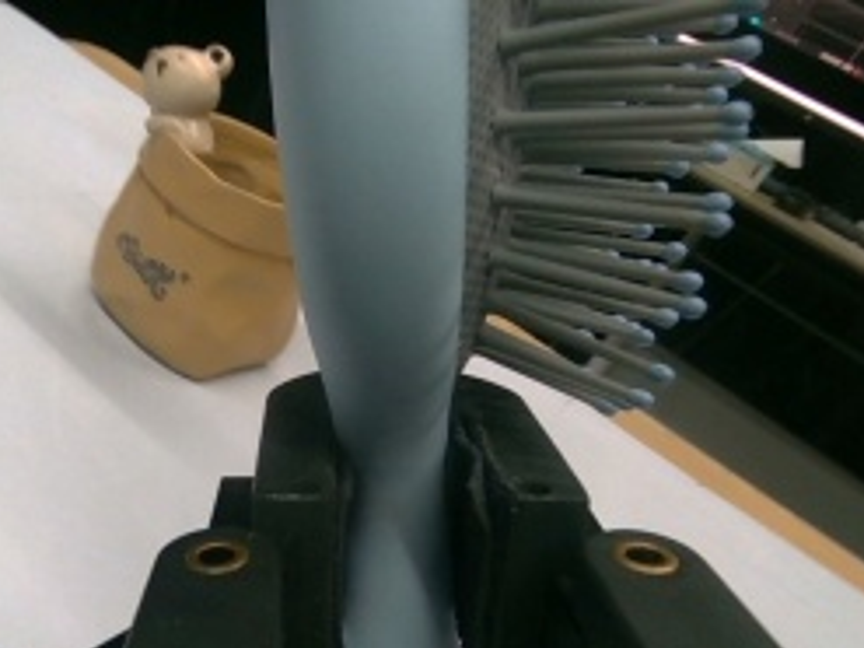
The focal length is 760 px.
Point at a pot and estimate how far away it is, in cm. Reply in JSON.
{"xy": [201, 264], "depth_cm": 26.3}
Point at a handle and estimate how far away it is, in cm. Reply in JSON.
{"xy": [383, 527], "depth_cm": 8.6}
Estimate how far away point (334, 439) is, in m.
0.087
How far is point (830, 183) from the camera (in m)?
1.375
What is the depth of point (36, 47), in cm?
52.8
